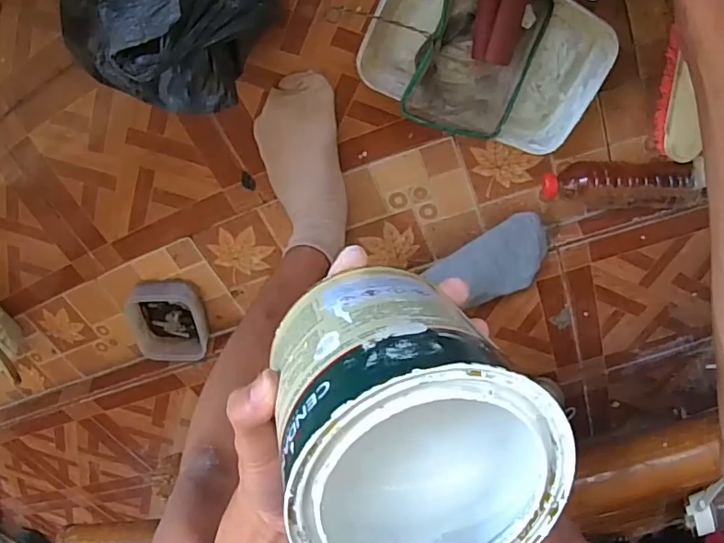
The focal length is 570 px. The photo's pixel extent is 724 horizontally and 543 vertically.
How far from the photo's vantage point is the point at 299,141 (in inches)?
25.91

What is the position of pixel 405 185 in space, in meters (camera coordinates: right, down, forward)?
(0.057, -0.115, 0.750)

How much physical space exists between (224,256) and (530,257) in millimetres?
437

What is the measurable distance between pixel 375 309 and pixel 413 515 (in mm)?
109

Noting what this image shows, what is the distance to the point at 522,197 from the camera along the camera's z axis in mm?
757

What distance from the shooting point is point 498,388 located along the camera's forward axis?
18.8cm

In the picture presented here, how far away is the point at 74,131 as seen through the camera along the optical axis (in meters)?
0.681

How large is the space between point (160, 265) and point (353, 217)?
30.6 centimetres

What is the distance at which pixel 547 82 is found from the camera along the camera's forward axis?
0.648 meters

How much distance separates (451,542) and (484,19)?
0.529 m

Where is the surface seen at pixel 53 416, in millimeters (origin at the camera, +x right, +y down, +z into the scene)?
(-636, 282, 1008)

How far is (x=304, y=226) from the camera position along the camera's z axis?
27.46 inches

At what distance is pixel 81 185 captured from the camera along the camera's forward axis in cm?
73.7

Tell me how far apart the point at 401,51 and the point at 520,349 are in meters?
0.505

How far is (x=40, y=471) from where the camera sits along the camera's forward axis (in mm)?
1138

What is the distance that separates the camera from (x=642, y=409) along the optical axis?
1.013 metres

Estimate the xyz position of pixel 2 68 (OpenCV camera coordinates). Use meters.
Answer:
(-0.477, -0.279, 0.608)
